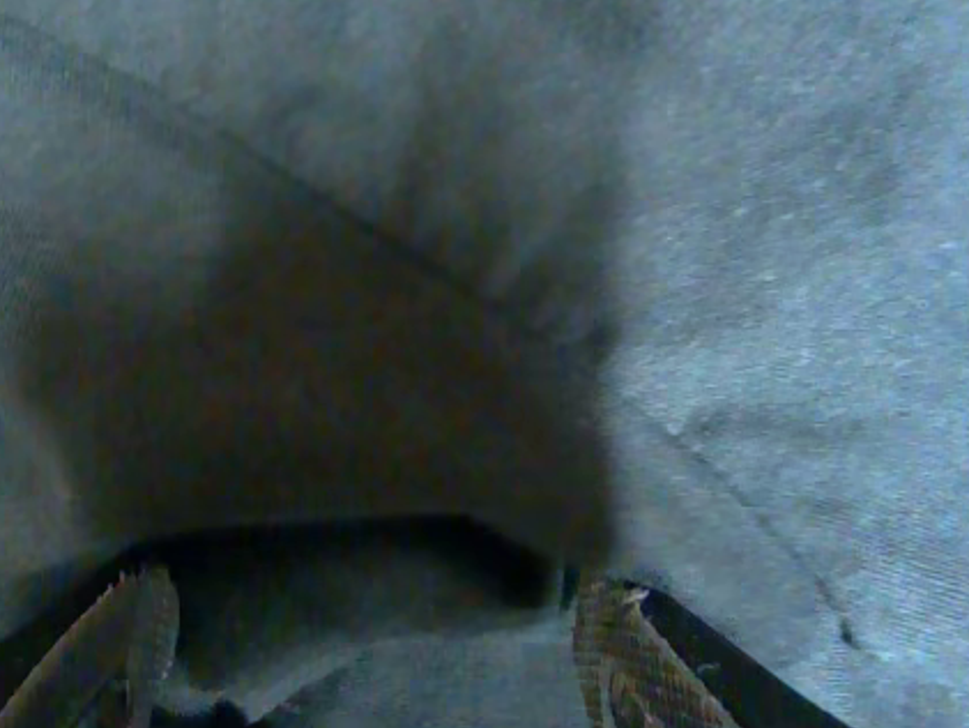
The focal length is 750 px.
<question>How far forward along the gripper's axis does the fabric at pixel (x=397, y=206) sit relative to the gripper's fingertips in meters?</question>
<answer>0.026 metres</answer>
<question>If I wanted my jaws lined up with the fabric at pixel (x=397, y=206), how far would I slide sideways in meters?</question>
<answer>right by 0.004 metres</answer>
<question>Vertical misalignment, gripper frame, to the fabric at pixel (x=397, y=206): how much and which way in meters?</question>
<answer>up by 0.042 metres</answer>
